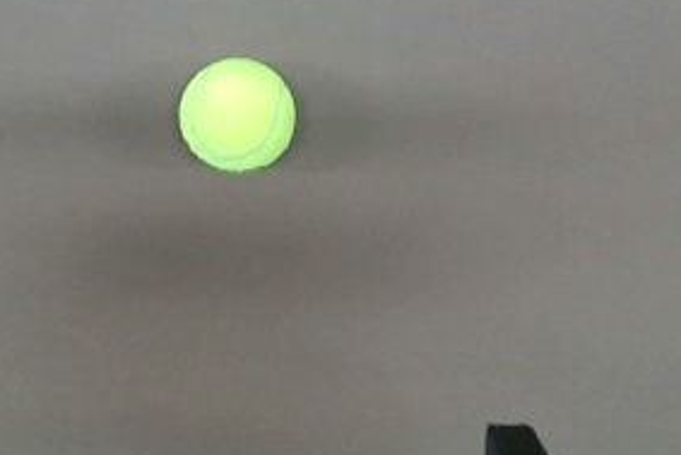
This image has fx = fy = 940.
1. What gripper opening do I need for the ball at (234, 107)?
6.2 cm.
